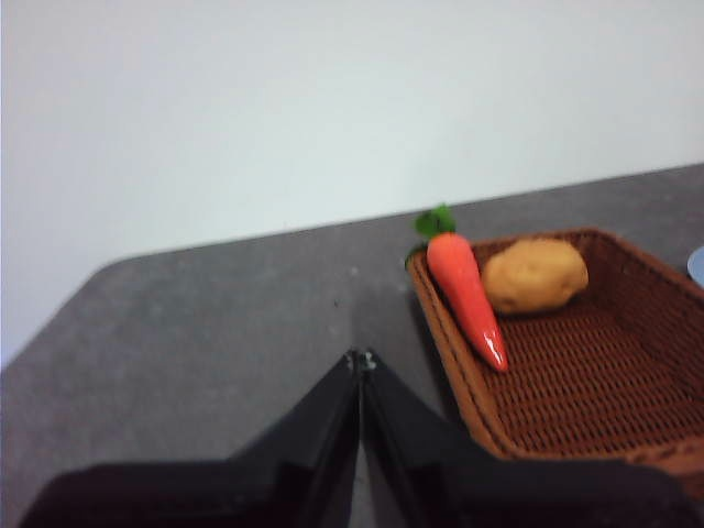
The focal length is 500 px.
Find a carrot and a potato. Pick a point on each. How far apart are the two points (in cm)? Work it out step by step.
Carrot: pixel (453, 266), depth ≈ 43.0 cm
Potato: pixel (534, 275), depth ≈ 41.7 cm
Gap across the image ≈ 6.5 cm
Depth gap = 43.0 - 41.7 = 1.3 cm
Straight-line distance = √(gap across the image² + depth gap²) = √(6.5² + 1.3²) = 6.6 cm
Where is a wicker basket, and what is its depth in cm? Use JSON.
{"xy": [602, 382], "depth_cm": 35.6}
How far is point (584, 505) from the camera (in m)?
0.052
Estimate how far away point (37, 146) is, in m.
0.679
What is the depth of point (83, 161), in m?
0.695
